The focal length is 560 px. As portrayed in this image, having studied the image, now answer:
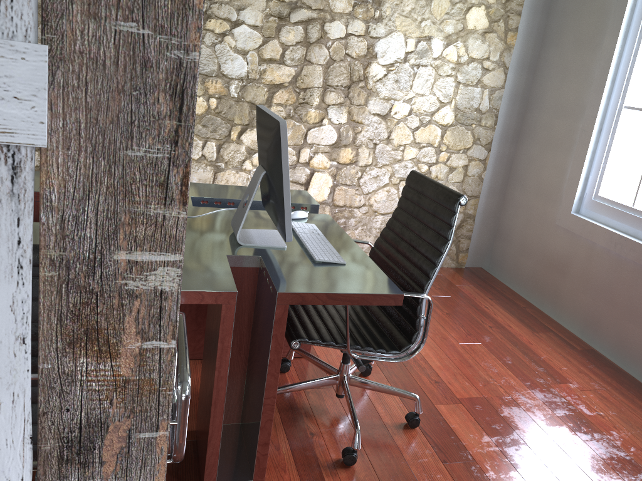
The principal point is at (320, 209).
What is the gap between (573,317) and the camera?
11.7ft

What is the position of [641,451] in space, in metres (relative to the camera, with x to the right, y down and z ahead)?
(1.38, 1.04, 2.39)

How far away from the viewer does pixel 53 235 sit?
699 mm

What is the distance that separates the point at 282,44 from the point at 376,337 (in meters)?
2.13

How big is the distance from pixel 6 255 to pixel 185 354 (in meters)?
0.75

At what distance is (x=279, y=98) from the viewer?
3610mm

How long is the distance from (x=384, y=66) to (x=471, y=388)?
2143 mm

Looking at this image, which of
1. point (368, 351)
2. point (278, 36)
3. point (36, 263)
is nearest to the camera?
point (36, 263)

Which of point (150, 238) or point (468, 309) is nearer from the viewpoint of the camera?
point (150, 238)

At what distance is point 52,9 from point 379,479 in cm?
190

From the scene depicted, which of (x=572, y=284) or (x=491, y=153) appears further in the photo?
(x=491, y=153)

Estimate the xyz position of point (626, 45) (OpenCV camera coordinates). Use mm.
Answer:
(1873, -1007, 3402)

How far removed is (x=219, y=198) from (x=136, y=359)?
185 centimetres

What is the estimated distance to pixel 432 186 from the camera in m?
2.19

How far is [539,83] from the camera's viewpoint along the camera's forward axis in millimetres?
4026

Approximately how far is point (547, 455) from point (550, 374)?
2.39ft

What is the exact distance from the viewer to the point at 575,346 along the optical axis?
10.9 ft

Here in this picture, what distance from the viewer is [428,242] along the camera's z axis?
2131mm

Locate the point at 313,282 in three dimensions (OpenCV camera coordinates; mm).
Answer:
(-25, 235, 1781)

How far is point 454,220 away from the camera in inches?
79.6

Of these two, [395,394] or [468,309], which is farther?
[468,309]

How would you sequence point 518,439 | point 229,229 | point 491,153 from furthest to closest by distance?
point 491,153
point 518,439
point 229,229

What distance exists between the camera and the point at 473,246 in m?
4.39
